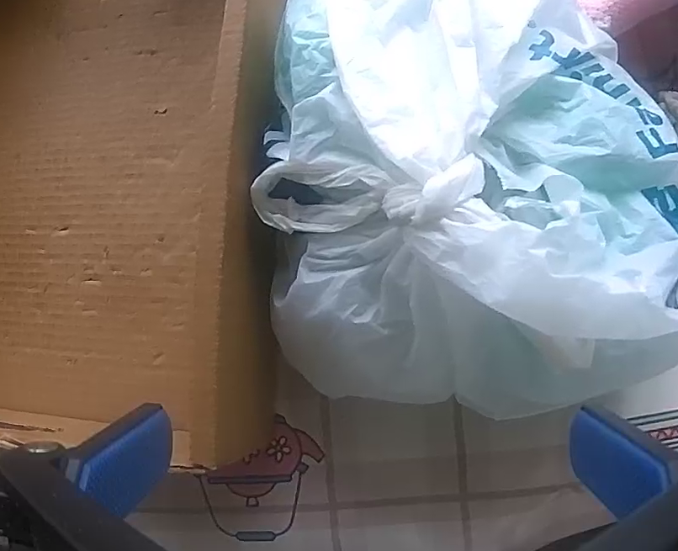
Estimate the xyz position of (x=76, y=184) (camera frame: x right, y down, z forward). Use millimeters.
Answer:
(-152, -52, 339)

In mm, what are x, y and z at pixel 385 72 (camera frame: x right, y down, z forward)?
(14, -64, 192)

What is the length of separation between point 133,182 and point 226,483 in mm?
168

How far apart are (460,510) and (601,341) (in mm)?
139

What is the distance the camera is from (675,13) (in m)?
0.274

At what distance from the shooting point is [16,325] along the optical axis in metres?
0.329

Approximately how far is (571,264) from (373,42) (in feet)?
0.310

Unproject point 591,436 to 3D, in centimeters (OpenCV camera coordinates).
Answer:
(5.1, 3.3, 11.9)

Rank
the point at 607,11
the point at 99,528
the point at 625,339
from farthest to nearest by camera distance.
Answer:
the point at 607,11 → the point at 625,339 → the point at 99,528

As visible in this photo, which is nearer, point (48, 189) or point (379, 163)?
point (379, 163)

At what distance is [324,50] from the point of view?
197 millimetres

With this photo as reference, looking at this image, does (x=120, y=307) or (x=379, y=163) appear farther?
(x=120, y=307)

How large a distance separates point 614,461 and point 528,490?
0.192 metres

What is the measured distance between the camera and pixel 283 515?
29.5 centimetres

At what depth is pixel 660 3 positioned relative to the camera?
258mm

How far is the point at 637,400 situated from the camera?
0.938ft

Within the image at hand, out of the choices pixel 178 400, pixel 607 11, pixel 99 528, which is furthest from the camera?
pixel 178 400

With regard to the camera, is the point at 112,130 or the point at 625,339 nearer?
the point at 625,339

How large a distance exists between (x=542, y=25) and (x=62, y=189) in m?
0.273

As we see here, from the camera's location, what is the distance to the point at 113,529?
73 mm

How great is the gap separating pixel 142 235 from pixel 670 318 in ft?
0.853

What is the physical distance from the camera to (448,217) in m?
0.183

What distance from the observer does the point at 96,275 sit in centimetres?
32.7
